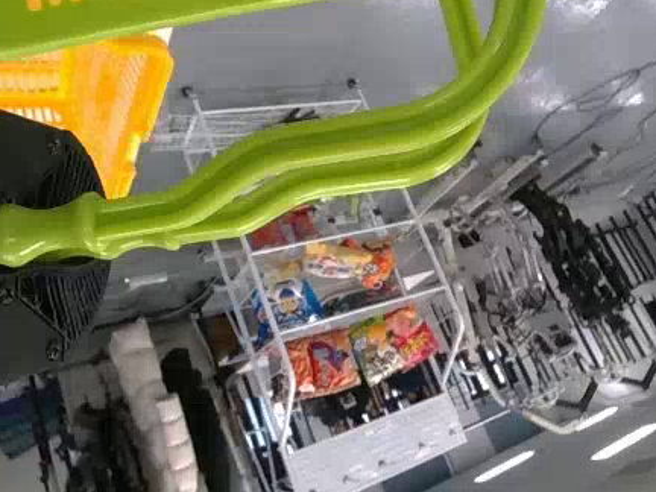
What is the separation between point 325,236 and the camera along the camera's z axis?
223.0cm

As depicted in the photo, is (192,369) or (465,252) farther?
(465,252)

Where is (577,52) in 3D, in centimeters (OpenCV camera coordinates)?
(124.0, -96.3, 298.2)

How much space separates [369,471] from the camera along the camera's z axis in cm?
202.3

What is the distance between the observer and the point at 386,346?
219.2 cm

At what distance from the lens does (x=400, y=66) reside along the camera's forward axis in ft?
8.191

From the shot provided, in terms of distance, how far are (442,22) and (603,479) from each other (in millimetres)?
5669

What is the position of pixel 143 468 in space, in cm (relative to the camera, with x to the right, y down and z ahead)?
(-114.7, 138.5, 366.3)

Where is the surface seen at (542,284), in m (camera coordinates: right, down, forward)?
(1.378, 0.250, 3.863)

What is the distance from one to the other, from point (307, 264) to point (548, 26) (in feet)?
5.148

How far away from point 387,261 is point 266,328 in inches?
20.93

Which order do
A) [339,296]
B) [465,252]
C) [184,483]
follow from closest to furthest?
[339,296] < [184,483] < [465,252]

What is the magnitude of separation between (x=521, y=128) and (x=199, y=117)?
7.336 feet

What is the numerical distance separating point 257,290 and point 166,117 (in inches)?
30.46

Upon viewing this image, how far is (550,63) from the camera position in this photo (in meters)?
2.974

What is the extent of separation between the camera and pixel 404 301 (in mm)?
2135

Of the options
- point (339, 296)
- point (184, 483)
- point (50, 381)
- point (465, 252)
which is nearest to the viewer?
point (339, 296)

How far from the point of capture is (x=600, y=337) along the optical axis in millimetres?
4310

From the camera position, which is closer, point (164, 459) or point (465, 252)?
point (164, 459)

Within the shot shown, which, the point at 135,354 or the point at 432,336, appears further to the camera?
the point at 135,354

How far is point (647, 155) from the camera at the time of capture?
5.324m

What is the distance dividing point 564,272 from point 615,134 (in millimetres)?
1106

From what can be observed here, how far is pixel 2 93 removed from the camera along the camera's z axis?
2.527 ft
